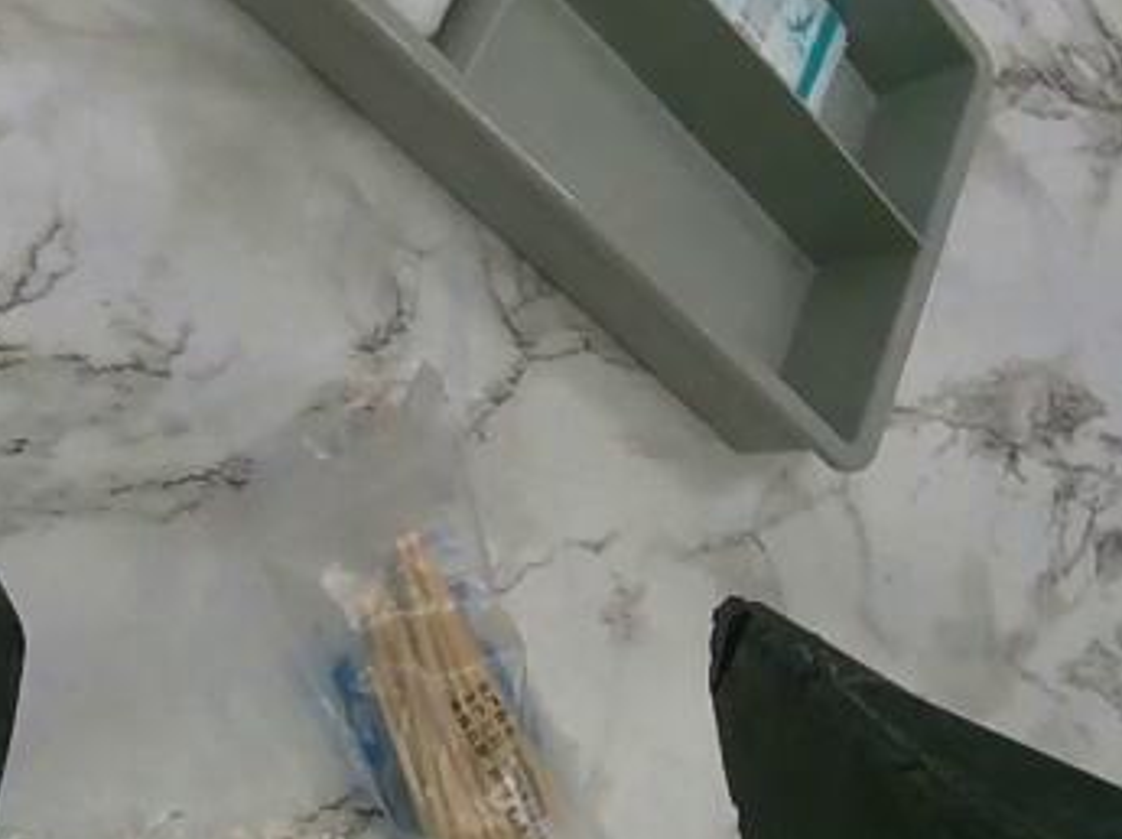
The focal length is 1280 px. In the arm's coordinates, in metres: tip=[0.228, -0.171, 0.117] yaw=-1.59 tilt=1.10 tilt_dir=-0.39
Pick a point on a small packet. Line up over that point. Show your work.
Small packet: at (378, 570)
Where the gripper would land: (41, 628)
Offset right in the image ≈ 0.074 m
Offset up in the image ≈ 0.011 m
Image right, in the arm's axes = (cos(yaw), sin(yaw)) = (cos(-1.59), sin(-1.59)) = (-0.019, -1.000)
Image up, in the arm's axes = (-sin(yaw), cos(yaw)) = (1.000, -0.019)
Move = offset right × image right + offset up × image up = 0.074 × (-0.019, -1.000) + 0.011 × (1.000, -0.019) = (0.010, -0.074) m
New position = tip + move = (0.228, -0.171) + (0.010, -0.074) = (0.238, -0.245) m
Length of the move = √(0.010² + (-0.074)²) = 0.075 m
Lined up to begin with (within 0.02 m)? 0.075 ≥ 0.02, so no
